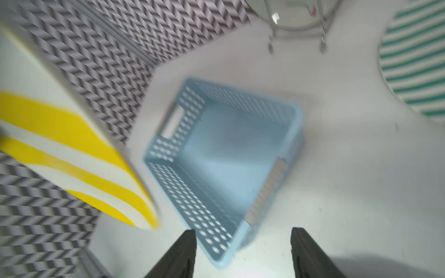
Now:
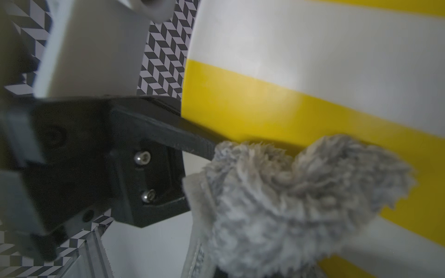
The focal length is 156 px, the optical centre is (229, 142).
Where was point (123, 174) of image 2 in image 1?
out of view
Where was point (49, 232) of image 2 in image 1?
moved
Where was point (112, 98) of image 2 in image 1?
out of view
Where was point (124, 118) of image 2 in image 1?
out of view
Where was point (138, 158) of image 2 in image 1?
out of view
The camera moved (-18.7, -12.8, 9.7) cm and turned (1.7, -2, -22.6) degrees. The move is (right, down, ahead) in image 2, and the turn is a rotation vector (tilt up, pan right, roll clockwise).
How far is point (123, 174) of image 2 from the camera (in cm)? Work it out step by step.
Same point in image 1: out of view, so can't triangulate
Estimated depth ≈ 8.7 cm
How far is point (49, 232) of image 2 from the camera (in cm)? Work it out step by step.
Same point in image 1: it moved, so can't triangulate
Estimated depth ≈ 7.0 cm
